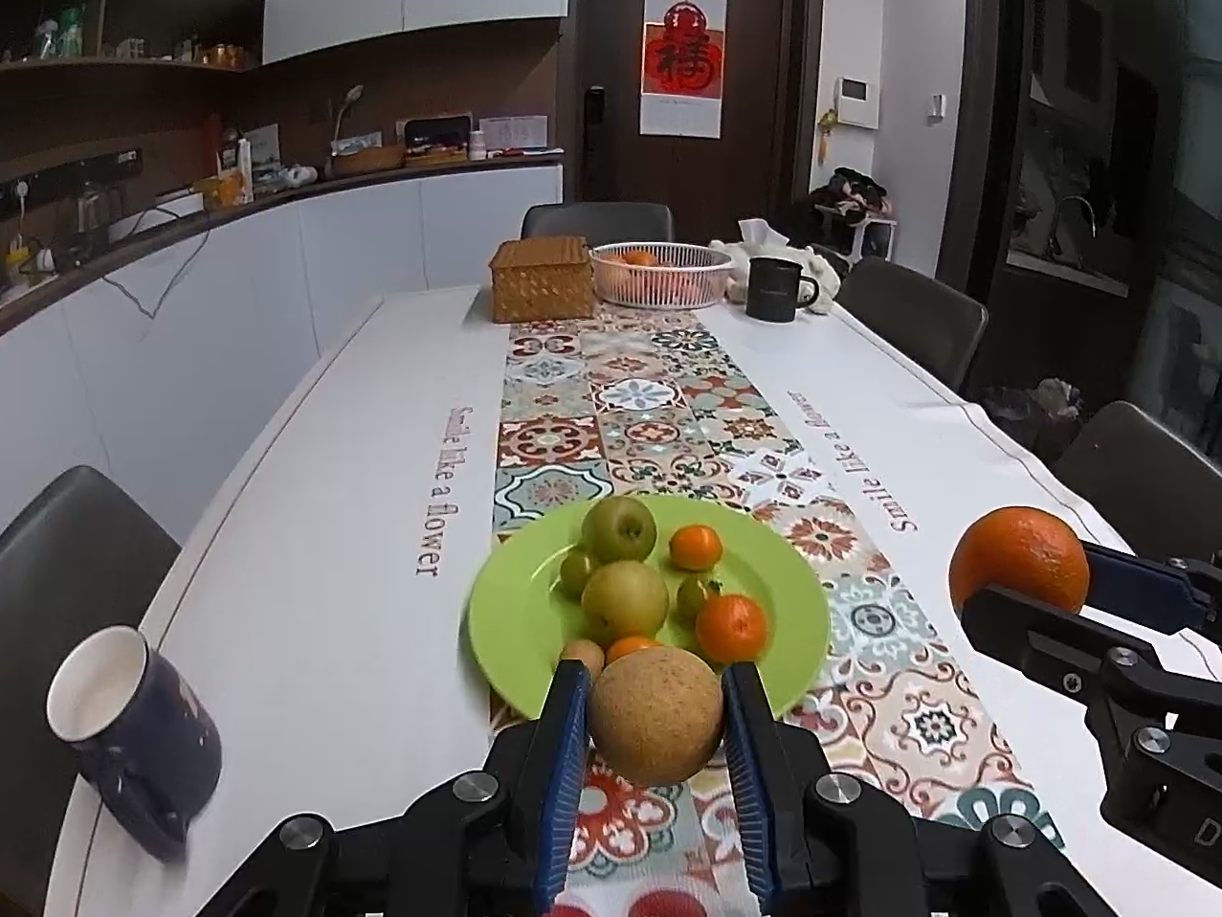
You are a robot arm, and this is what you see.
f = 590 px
[request] After rotating this photo by 360 degrees, is the small round tan fruit at <654, 709> to the left or right of the round orange at <1026, 549>?
A: right
B: left
[reply] B: left
[request] Dragging a cursor across the photo from the right edge to the left edge, which would it pass first, the round orange at <1026, 549> or the small round tan fruit at <654, 709>?
A: the round orange
B: the small round tan fruit
[reply] A: the round orange
